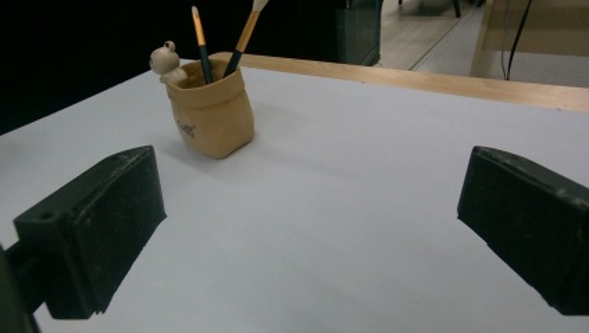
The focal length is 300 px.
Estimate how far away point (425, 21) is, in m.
2.80
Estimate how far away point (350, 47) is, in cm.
161.1
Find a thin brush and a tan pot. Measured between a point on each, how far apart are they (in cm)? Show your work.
Thin brush: at (236, 56), depth ≈ 26.3 cm
Tan pot: at (211, 107), depth ≈ 26.6 cm
Gap across the image ≈ 5.0 cm
Depth gap = 26.6 − 26.3 = 0.3 cm
Straight-line distance = √(gap across the image² + depth gap²) = √(5.0² + 0.3²) = 5.0 cm
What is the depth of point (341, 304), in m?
0.17
